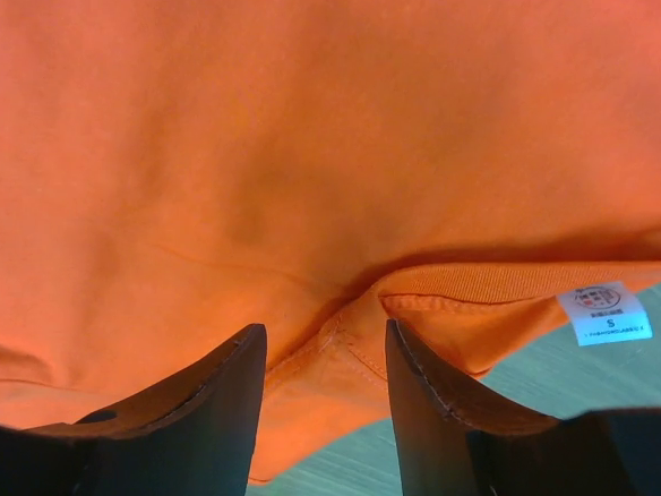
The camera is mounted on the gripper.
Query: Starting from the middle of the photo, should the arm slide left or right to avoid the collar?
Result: Left
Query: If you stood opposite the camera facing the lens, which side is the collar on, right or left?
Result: Left
